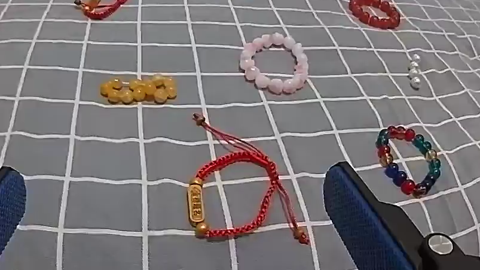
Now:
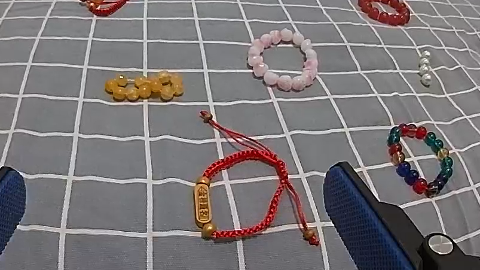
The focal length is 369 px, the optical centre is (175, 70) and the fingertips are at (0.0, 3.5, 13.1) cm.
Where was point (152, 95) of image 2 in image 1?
[146, 97]
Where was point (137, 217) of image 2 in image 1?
[132, 216]
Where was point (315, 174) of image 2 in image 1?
[306, 175]
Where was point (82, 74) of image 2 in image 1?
[77, 77]
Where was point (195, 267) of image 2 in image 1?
[189, 265]
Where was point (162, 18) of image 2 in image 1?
[156, 22]
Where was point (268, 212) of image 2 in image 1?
[259, 212]
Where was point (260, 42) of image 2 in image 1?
[252, 46]
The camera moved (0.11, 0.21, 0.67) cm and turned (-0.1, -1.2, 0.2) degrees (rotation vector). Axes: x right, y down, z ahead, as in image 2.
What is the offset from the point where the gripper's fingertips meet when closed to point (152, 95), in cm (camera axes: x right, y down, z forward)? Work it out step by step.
Same point in image 1: (146, 97)
Lens distortion: small
With the camera's turn undone = (146, 97) rotated by (0.1, 1.2, -0.2) degrees = (154, 96)
Disparity in x = 154 - 152 = 2 px, too small to triangulate
Depth ≈ 28.2 cm
Right of the camera = (x - centre x) × depth / focal length = (152 - 175) × 28.2 / 369 = -1.8 cm
Down from the camera = (y - centre y) × depth / focal length = (95 - 70) × 28.2 / 369 = 1.9 cm
Offset = (right, down, depth) - fingertips = (-1.8, 1.9, 28.2) - (0.0, 3.5, 13.1) = (-1.8, -1.6, 15.1) cm
Is that point where the fingertips would close? no
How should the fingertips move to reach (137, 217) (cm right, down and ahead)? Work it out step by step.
Same point in image 1: (132, 216)
Lens distortion: small
With the camera's turn undone = (132, 216) rotated by (0.1, 1.2, -0.2) degrees = (140, 215)
Disparity in x = 140 - 137 = 3 px, too small to triangulate
Depth ≈ 19.7 cm
Right of the camera ≈ -2.1 cm
Down from the camera ≈ 8.3 cm
Offset = (right, down, depth) - fingertips = (-2.1, 8.3, 19.7) - (0.0, 3.5, 13.1) = (-2.1, 4.8, 6.6) cm
Is that point where the fingertips would close? no
